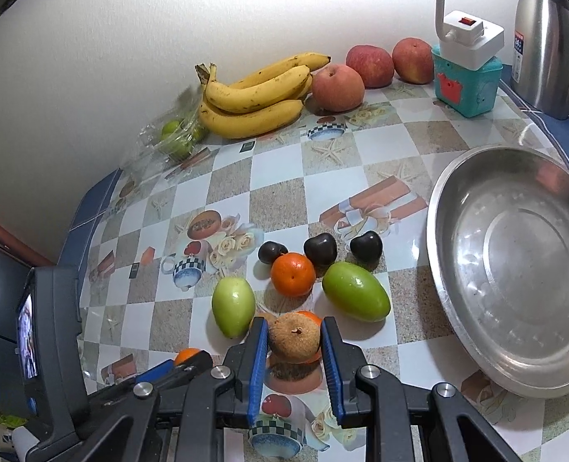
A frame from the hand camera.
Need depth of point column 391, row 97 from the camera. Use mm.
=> 305
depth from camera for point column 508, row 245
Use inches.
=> 6.3
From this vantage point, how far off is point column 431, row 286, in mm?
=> 175
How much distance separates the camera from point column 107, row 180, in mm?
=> 554
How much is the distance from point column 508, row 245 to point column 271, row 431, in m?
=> 0.260
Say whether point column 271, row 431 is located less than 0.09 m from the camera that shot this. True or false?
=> false
